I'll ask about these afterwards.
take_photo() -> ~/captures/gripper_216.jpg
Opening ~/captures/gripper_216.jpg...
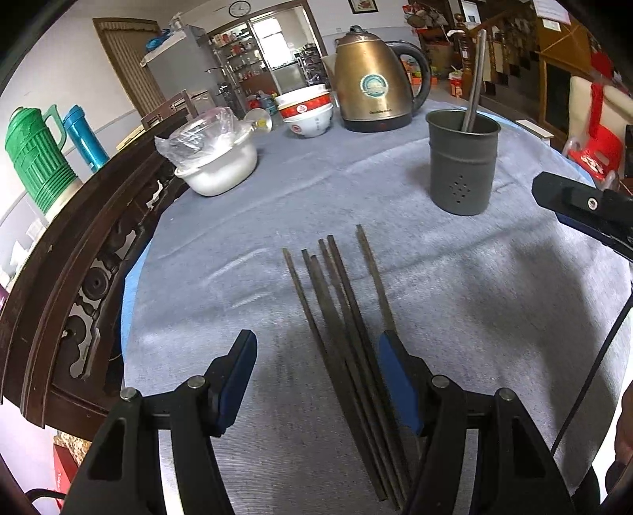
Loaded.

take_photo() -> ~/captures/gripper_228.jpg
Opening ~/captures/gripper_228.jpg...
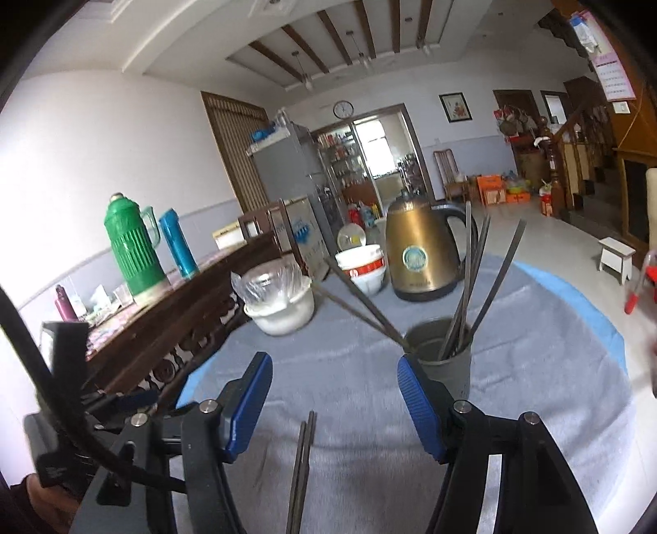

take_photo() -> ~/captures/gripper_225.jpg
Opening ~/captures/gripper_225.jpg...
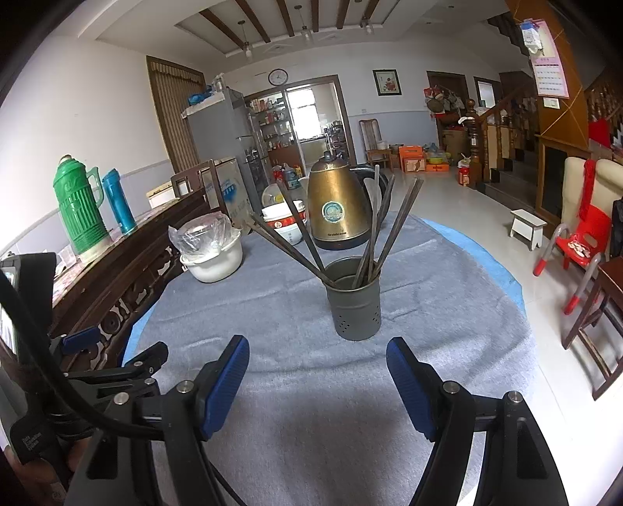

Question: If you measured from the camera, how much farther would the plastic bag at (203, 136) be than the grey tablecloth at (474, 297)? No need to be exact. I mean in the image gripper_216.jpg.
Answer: about 7 inches

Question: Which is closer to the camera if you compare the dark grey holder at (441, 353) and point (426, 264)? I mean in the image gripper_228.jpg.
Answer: the dark grey holder at (441, 353)

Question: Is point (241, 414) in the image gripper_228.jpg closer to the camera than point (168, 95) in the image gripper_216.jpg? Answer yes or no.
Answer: yes

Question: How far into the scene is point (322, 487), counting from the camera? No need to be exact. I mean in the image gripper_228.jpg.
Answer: about 9 inches

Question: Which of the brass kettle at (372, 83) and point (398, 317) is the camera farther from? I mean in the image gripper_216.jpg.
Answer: the brass kettle at (372, 83)

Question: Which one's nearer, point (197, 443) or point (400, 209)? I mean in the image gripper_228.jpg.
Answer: point (197, 443)

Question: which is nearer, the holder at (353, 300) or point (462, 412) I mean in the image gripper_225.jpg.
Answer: point (462, 412)

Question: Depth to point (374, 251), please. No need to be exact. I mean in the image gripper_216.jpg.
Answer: about 9 inches

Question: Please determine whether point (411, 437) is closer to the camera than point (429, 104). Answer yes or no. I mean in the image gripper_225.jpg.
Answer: yes

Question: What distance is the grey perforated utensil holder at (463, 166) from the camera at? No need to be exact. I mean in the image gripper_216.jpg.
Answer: about 7 inches

